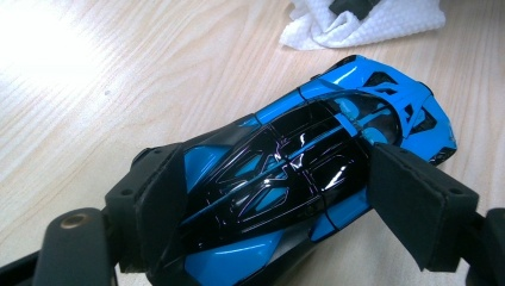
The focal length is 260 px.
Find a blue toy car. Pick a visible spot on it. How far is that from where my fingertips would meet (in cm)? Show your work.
Where the fingertips would meet: at (274, 160), depth ≈ 11.4 cm
Blue toy car: at (275, 168), depth ≈ 9.7 cm
Ahead = object depth - fingertip depth = 9.7 - 11.4 = -1.7 cm
Right of the fingertips ≈ -0.1 cm
Down from the fingertips ≈ 0.2 cm
Total distance = √(ahead² + right² + down²) = √((-1.7)² + (-0.1)² + 0.2²) = 1.7 cm
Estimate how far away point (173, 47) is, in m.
0.17
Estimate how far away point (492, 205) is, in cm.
12.3
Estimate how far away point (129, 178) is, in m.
0.07
